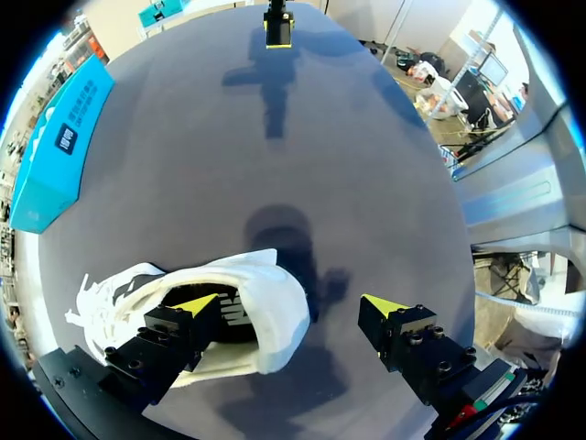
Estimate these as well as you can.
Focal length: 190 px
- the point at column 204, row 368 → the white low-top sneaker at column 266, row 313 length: 7.0 cm.
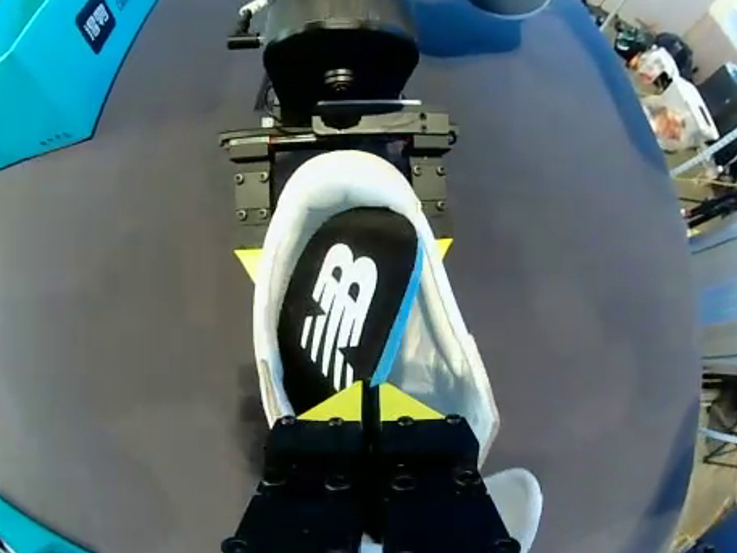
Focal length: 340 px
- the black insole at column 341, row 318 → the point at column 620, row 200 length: 30.6 cm.
